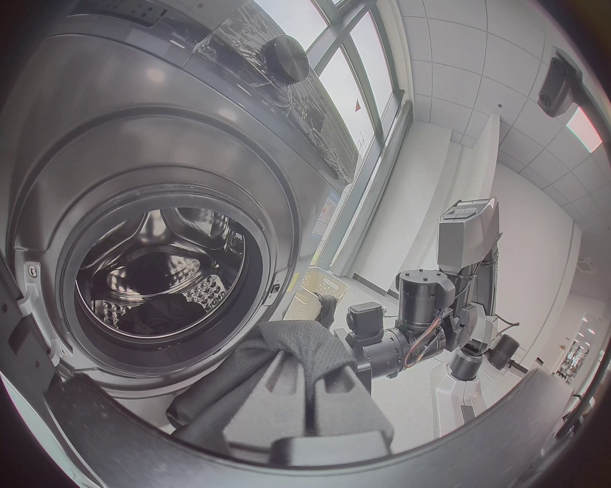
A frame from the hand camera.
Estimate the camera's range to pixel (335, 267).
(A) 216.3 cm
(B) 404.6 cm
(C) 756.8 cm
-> A
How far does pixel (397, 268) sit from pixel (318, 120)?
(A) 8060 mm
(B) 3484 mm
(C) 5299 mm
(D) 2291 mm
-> D
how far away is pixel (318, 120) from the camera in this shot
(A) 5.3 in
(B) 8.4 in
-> B
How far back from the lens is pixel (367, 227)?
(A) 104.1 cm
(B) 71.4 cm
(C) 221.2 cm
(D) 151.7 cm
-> C
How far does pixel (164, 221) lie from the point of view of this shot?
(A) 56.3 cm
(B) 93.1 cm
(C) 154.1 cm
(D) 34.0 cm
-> D
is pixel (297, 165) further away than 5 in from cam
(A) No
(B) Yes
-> B
